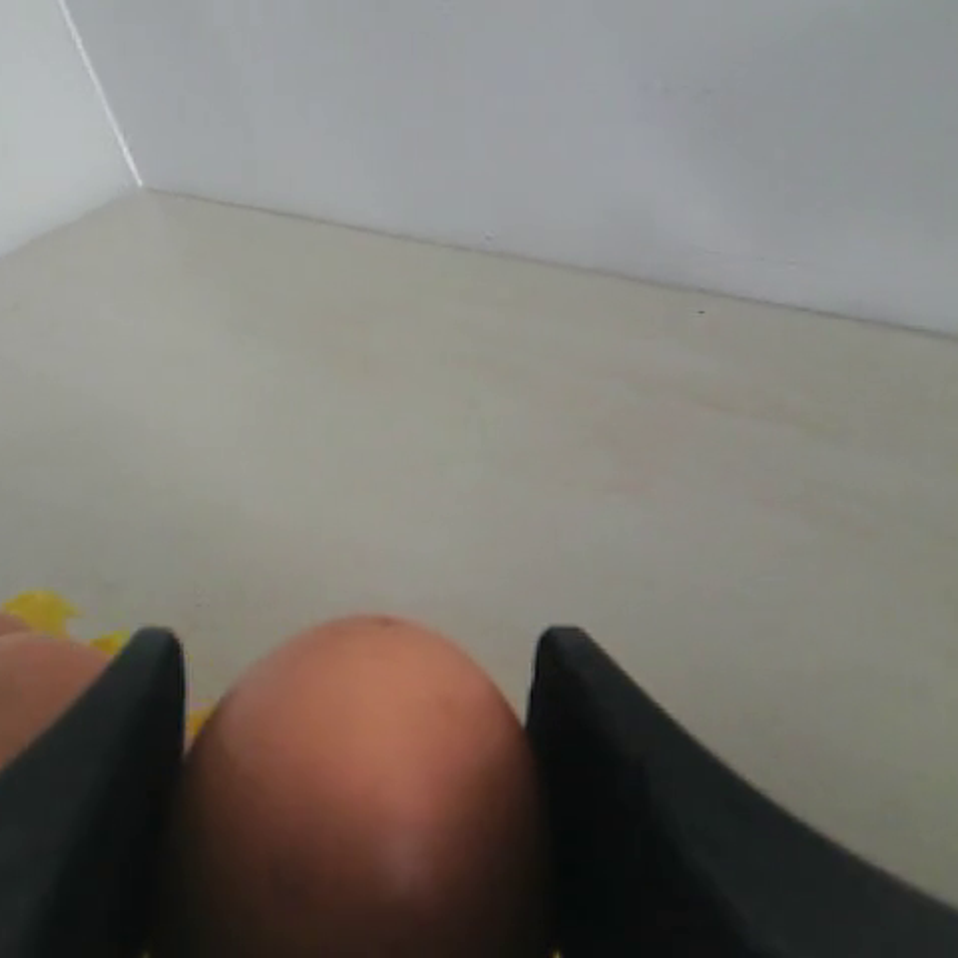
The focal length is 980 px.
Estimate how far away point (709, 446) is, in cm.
29.7
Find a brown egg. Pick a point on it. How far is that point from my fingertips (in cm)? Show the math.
Where the fingertips would meet: at (362, 697), depth ≈ 12.0 cm
Brown egg: at (358, 809), depth ≈ 8.7 cm
Forward = object depth - fingertip depth = 8.7 - 12.0 = -3.3 cm
Right of the fingertips ≈ 0.0 cm
Down from the fingertips ≈ 0.1 cm
Straight-line distance = √(forward² + right² + down²) = √((-3.3)² + 0.0² + 0.1²) = 3.3 cm
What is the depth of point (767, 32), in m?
0.292
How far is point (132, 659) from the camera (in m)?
0.107
